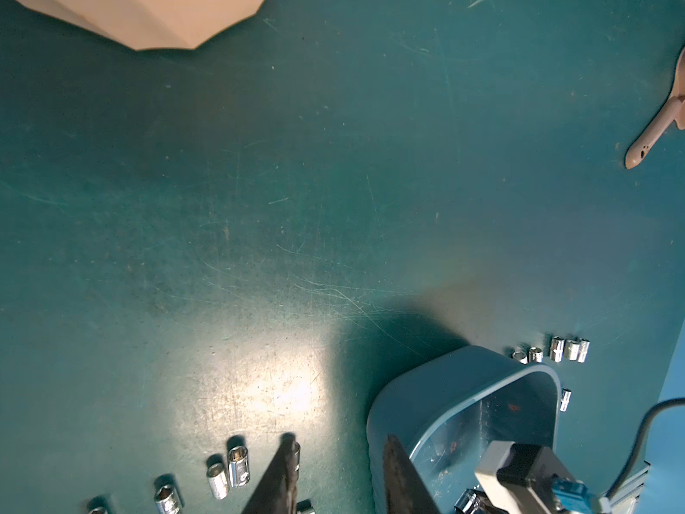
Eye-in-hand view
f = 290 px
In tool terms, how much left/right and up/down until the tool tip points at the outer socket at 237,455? left by 72 millimetres; down by 112 millimetres
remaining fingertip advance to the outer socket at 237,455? about 60 millimetres
